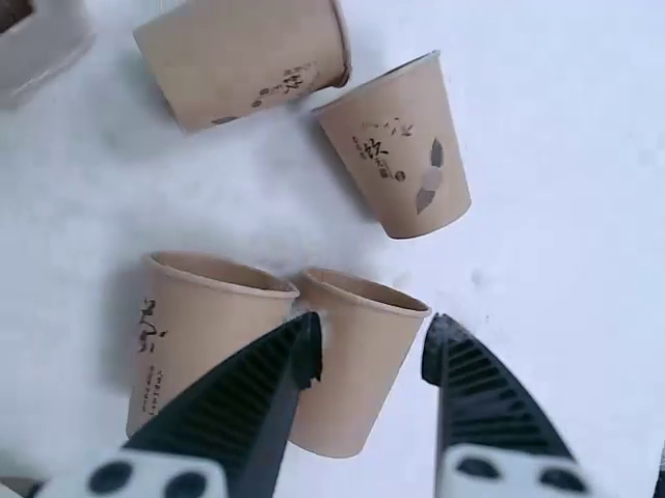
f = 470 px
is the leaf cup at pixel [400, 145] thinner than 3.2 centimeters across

No.

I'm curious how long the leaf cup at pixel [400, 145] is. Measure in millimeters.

82 millimeters.

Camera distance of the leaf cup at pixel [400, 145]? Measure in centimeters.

22.4 centimeters.

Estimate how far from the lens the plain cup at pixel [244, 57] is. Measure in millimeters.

204 millimeters.

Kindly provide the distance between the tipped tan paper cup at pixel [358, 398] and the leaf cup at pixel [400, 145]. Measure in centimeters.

12.5 centimeters.

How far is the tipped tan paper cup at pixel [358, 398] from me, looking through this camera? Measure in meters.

0.230 meters.

